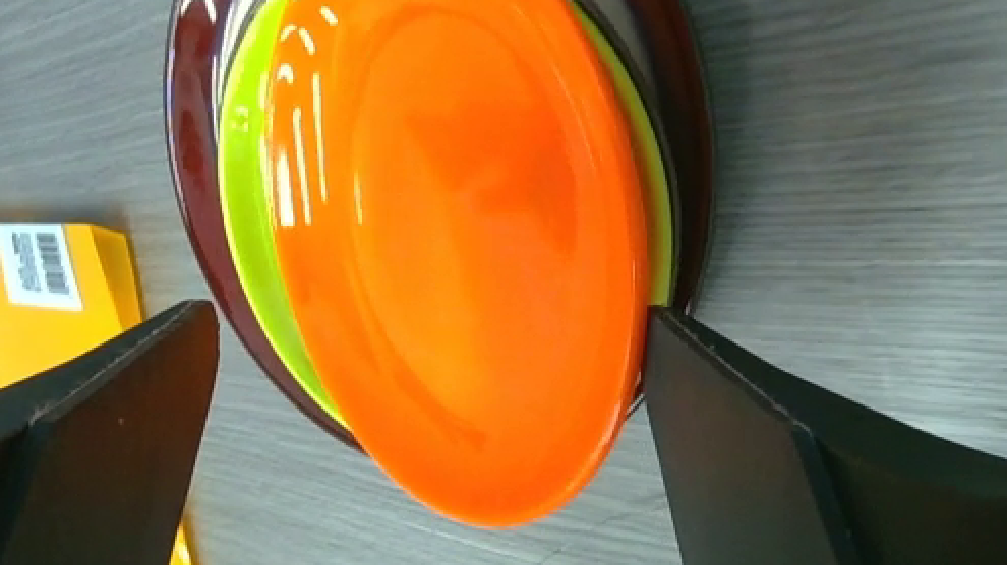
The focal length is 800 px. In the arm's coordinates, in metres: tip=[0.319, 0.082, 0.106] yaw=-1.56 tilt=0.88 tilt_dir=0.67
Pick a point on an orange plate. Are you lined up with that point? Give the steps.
Orange plate: at (456, 206)
Going straight down, the gripper lands at: (534, 271)
Offset right in the picture ≈ -0.024 m
Offset up in the picture ≈ 0.012 m
Picture right, in the arm's axes = (cos(yaw), sin(yaw)) = (cos(-1.56), sin(-1.56)) = (0.011, -1.000)
Picture up, in the arm's axes = (-sin(yaw), cos(yaw)) = (1.000, 0.011)
Move = offset right · picture right + offset up · picture up = -0.024 · (0.011, -1.000) + 0.012 · (1.000, 0.011) = (0.012, 0.024) m
Target = tip + move = (0.319, 0.082) + (0.012, 0.024) = (0.331, 0.106) m
Length of the move = √(0.012² + 0.024²) = 0.027 m
Lined up (within 0.02 m)? 0.027 ≥ 0.02, so no
